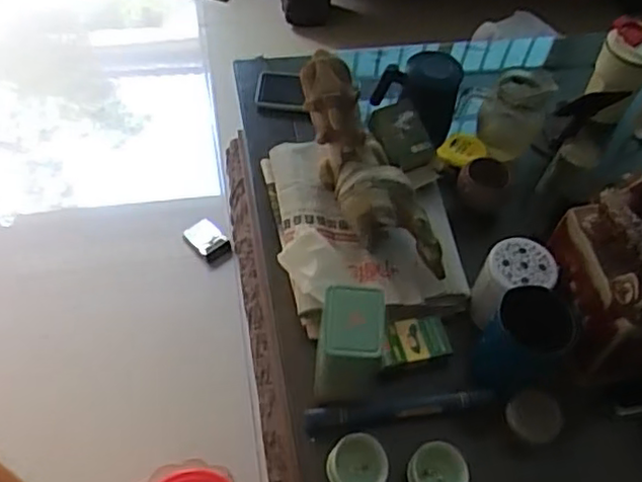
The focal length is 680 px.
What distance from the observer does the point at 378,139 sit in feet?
3.120

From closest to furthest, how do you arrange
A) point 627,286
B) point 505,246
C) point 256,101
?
point 627,286 → point 505,246 → point 256,101

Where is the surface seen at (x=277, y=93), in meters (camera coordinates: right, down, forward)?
(-0.069, -0.237, 1.101)

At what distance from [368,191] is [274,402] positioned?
1.244 feet

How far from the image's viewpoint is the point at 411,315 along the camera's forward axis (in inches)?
34.53

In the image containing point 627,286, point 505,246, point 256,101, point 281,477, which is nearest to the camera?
point 627,286

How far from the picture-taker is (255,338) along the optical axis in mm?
1124

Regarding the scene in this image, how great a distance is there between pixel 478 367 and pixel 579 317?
0.441 ft

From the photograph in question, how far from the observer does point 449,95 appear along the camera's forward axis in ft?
3.334

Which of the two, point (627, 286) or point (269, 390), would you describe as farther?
point (269, 390)

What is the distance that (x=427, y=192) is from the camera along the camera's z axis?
94.0 cm

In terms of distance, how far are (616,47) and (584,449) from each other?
595mm

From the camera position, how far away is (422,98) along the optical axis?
1.029 m

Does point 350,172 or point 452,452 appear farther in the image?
point 350,172

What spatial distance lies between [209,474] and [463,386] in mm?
579

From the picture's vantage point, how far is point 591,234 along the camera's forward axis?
790 millimetres

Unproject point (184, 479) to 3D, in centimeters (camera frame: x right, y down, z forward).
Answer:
(-24.0, 42.0, 120.2)

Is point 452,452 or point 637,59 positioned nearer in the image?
point 452,452

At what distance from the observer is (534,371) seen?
79.3 centimetres

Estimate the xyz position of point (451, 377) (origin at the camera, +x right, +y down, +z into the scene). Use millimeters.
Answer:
(163, 171, 853)

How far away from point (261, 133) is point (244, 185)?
218 millimetres

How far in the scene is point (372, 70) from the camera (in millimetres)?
1186

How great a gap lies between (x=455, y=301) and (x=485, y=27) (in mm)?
1008
